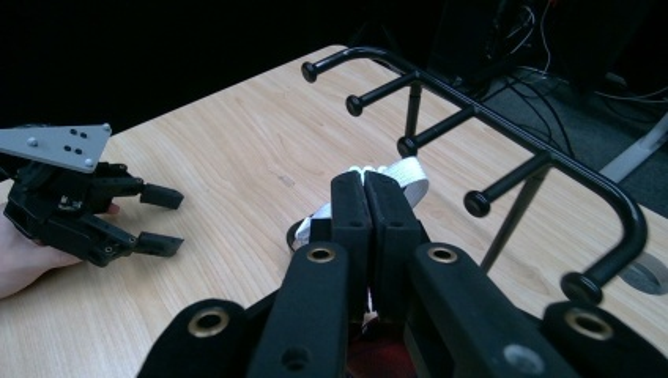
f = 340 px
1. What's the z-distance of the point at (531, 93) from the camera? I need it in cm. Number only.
160.7
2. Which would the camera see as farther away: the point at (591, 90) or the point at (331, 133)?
point at (591, 90)
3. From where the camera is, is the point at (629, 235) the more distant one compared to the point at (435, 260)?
yes
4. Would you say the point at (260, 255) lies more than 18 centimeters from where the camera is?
yes
